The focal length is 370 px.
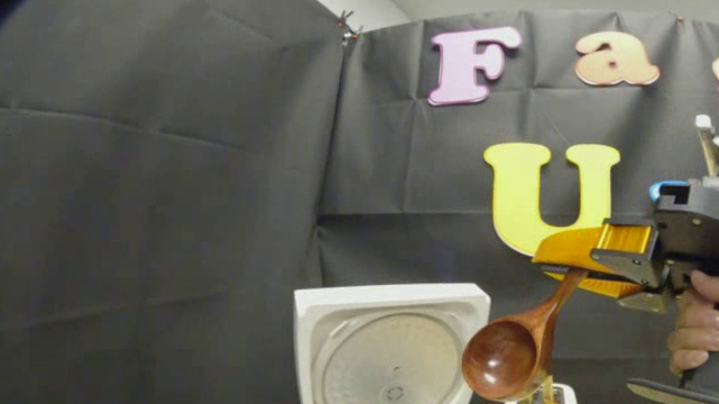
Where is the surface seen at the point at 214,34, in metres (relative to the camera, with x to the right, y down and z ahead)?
(-0.435, -0.542, 0.853)

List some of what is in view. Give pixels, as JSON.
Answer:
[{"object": "wooden spoon", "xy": [516, 346]}]

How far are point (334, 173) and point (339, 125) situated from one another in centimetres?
20.0

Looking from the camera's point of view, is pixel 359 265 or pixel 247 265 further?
pixel 359 265

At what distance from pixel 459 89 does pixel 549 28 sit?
405mm

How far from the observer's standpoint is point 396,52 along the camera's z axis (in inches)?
47.44

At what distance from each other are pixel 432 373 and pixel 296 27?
48.01 inches

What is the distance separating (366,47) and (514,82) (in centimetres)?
60.0

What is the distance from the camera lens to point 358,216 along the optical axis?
3.503 ft

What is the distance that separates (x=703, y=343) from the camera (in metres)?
0.120

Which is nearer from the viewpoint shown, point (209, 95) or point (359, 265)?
point (209, 95)

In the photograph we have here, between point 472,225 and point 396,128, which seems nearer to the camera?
point 472,225

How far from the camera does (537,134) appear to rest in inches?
34.99

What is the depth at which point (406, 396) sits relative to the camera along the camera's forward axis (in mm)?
425

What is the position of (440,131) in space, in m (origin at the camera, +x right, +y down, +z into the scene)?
(0.231, -0.242, 1.035)

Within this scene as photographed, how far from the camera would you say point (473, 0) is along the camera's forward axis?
92.76 inches

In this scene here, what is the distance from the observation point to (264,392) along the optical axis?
2.730 feet

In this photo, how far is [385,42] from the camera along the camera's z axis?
1.244 m
